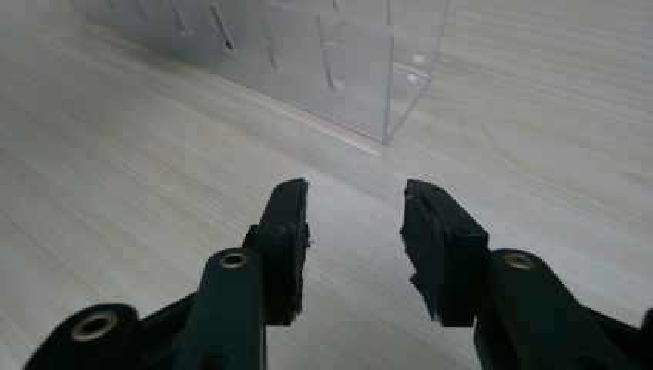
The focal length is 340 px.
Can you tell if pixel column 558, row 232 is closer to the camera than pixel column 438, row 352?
no
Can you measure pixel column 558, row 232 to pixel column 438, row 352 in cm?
8.1
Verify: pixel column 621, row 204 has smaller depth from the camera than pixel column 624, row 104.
yes
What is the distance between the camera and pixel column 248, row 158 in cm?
19.5
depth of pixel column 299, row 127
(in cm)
20.4
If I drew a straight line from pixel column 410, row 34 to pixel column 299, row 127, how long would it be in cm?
8.7
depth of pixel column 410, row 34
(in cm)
20.1
